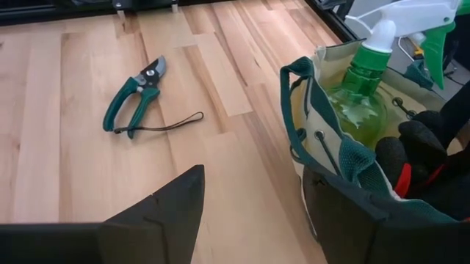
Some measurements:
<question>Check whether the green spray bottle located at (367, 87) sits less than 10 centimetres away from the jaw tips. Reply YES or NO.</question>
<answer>NO</answer>
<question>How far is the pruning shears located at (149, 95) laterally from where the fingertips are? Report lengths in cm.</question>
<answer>Left: 13.7 centimetres</answer>
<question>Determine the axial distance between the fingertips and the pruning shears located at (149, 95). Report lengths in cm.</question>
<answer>26.0 centimetres</answer>
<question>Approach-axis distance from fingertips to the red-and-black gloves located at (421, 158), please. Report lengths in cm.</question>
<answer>6.3 centimetres</answer>
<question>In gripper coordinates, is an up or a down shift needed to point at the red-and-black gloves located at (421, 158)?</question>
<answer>Down</answer>
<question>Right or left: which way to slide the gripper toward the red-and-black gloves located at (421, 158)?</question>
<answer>Right</answer>
